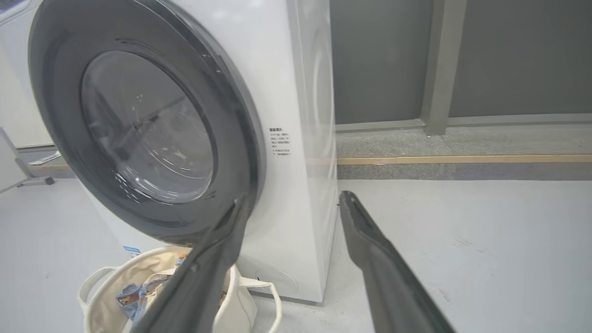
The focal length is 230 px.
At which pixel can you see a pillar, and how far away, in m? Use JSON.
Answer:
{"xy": [436, 64], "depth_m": 0.983}

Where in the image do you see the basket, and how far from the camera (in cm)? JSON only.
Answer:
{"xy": [104, 307], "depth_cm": 45.6}

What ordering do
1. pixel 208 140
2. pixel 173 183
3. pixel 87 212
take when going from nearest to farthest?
pixel 208 140 → pixel 173 183 → pixel 87 212

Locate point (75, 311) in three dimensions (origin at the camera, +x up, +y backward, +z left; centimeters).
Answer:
(-44.9, -66.5, 66.9)

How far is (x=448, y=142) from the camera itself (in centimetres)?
102.6

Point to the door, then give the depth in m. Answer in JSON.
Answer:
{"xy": [59, 115], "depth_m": 0.452}

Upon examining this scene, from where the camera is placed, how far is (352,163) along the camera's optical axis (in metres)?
1.052

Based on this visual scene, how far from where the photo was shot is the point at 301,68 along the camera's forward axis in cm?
34.6

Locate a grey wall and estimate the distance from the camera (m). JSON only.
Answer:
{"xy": [508, 56], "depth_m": 0.944}

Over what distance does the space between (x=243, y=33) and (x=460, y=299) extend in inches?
28.71

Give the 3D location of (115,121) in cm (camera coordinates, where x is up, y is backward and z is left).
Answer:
(9.4, -47.9, 37.9)

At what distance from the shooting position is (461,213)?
0.795 meters

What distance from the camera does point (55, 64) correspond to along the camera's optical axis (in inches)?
15.06

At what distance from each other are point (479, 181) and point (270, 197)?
0.953 metres

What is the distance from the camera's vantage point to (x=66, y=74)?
399mm

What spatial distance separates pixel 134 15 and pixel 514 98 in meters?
1.431

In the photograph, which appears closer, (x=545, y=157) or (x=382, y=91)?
(x=545, y=157)

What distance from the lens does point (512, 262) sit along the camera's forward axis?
1.961ft

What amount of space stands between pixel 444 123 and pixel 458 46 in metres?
0.335

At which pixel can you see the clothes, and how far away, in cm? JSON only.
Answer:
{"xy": [129, 295], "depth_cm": 49.4}

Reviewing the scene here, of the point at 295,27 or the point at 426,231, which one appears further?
the point at 426,231

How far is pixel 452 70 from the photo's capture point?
0.977 meters
